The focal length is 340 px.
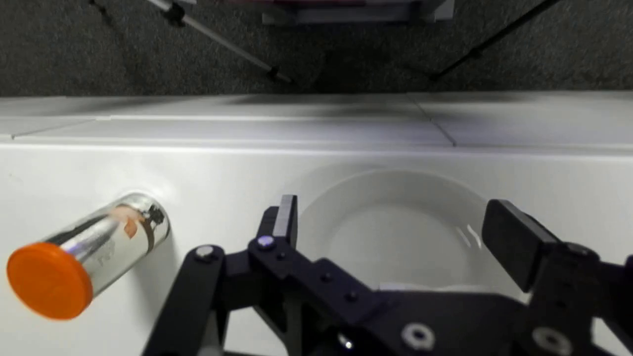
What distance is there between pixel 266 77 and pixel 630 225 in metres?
1.118

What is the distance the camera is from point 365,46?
3.763ft

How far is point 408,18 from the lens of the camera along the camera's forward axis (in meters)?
1.087

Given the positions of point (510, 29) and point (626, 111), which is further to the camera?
point (510, 29)

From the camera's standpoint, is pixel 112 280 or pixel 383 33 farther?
pixel 383 33

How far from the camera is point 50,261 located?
11.09 inches

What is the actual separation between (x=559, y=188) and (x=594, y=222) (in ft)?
0.163

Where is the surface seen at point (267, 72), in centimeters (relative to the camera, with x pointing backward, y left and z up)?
(-113.4, 14.8, 35.2)

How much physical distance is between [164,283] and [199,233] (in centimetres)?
9.8

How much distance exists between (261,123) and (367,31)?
0.767 m

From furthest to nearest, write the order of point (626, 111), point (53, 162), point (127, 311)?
1. point (626, 111)
2. point (127, 311)
3. point (53, 162)

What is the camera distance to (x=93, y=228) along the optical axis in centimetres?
32.4

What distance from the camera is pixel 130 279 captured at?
0.450 meters

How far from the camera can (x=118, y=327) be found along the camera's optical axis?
0.482 m

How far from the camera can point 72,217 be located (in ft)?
1.420

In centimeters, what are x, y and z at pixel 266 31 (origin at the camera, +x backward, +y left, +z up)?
(-118.9, 15.8, 51.3)

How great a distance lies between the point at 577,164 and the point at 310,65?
39.16 inches

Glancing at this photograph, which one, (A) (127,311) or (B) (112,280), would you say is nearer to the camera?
(B) (112,280)

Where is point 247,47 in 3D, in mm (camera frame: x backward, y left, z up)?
(-1216, 229, 468)

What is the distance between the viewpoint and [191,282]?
0.320 ft

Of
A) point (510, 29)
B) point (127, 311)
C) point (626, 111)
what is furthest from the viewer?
point (510, 29)

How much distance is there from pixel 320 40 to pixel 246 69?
0.295 metres

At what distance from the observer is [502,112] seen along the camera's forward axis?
0.584 meters
